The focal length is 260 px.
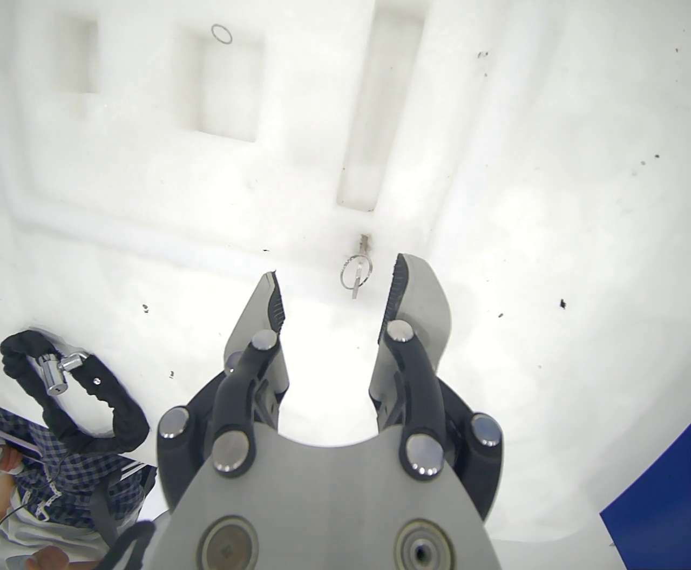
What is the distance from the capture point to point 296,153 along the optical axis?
0.14 m

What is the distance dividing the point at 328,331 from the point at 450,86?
18.3cm

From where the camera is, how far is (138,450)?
1.159ft

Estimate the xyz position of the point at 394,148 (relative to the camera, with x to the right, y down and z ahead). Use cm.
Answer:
(2.9, -6.5, 12.8)

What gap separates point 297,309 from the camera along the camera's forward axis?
0.22m

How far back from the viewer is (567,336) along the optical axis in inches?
7.44

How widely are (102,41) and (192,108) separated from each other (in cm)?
6.6

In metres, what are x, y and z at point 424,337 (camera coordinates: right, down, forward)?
(0.030, 0.021, 0.088)

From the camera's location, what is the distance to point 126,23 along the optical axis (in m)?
0.12

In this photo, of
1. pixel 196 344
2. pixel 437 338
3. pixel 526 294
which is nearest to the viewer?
pixel 437 338

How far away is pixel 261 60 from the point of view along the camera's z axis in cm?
12.3

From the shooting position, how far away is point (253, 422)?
2.52 inches

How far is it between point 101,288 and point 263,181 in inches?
8.63

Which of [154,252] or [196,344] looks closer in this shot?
[154,252]

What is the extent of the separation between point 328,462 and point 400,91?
0.15 m

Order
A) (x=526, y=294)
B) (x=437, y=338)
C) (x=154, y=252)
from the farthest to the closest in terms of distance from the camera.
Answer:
1. (x=154, y=252)
2. (x=526, y=294)
3. (x=437, y=338)

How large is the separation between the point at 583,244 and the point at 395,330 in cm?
17.0

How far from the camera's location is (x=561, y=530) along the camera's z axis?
0.964ft

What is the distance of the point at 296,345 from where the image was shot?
0.23m

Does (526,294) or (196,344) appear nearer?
(526,294)

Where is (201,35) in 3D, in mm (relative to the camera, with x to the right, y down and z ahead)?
(-68, -122, 121)

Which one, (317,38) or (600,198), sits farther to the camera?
(600,198)

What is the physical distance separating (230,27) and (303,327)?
200mm
